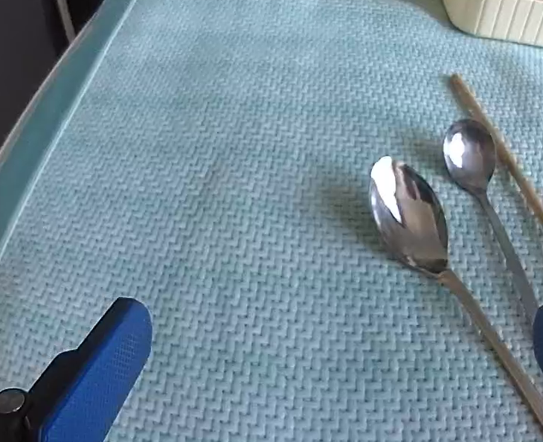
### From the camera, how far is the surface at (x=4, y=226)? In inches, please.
It's about 10 inches away.

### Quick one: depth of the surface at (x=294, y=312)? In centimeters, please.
It's 22 centimeters away.

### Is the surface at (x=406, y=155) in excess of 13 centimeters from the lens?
Yep.

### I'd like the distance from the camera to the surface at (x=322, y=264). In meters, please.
Maybe 0.24 meters.

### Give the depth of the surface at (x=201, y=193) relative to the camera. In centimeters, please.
The surface at (x=201, y=193) sits about 27 centimeters away.

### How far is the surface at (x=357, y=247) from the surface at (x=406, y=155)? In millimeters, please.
That's roughly 78 millimeters.

